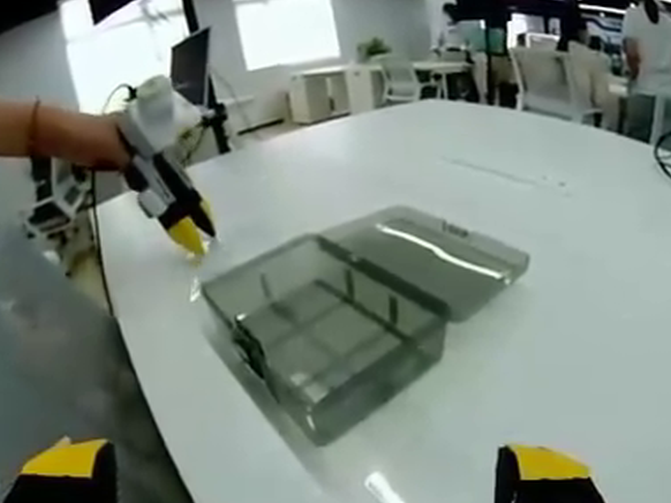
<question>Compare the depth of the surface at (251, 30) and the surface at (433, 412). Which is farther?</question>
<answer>surface at (251, 30)</answer>
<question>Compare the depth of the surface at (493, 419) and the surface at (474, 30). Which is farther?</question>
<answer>surface at (474, 30)</answer>
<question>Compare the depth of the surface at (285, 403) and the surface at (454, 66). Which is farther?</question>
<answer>surface at (454, 66)</answer>
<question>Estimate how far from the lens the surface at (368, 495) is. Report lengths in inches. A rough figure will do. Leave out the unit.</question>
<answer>7</answer>
